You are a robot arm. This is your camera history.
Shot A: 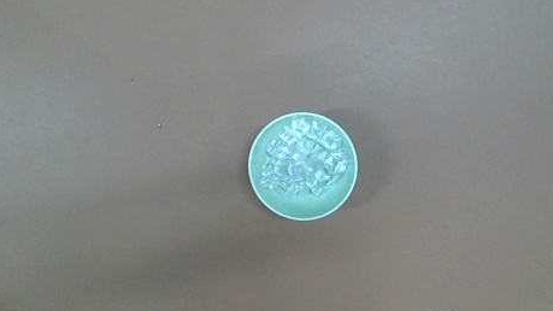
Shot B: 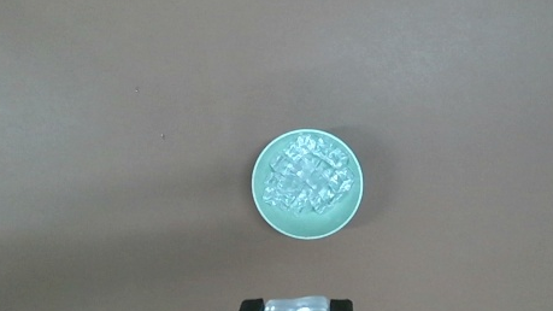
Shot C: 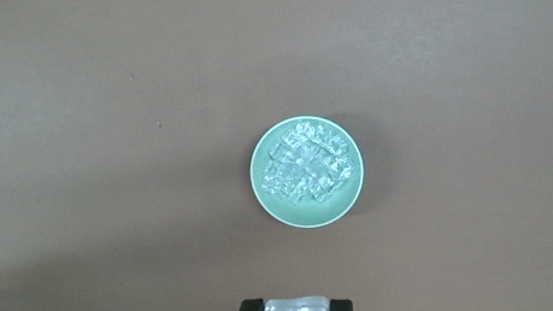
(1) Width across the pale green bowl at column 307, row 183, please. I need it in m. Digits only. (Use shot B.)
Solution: 0.134
